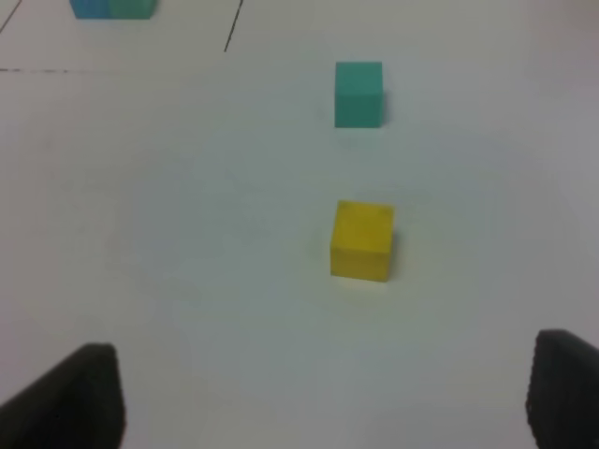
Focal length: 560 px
- Which lies nearer to the arm's fingertips, the yellow cube seen at column 362, row 233 or the teal-green cube seen at column 358, row 79? Tell me briefly.
- Nearer: the yellow cube
